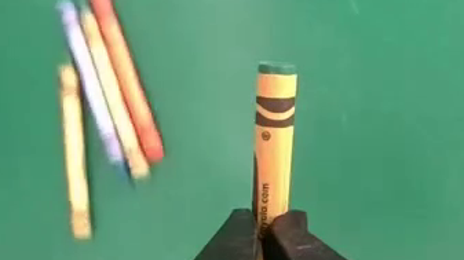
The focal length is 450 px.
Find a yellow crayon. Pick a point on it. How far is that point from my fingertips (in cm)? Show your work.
Where the fingertips would meet: at (267, 237), depth ≈ 10.9 cm
Yellow crayon: at (70, 102), depth ≈ 21.4 cm
Ahead = object depth - fingertip depth = 21.4 - 10.9 = 10.5 cm
Right of the fingertips ≈ -8.3 cm
Down from the fingertips ≈ -4.6 cm
Straight-line distance = √(ahead² + right² + down²) = √(10.5² + (-8.3)² + (-4.6)²) = 14.2 cm
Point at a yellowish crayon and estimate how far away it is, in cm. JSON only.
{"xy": [276, 81], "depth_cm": 9.4}
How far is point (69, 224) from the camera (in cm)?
22.0
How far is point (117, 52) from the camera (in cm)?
21.0
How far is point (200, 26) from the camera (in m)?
0.209
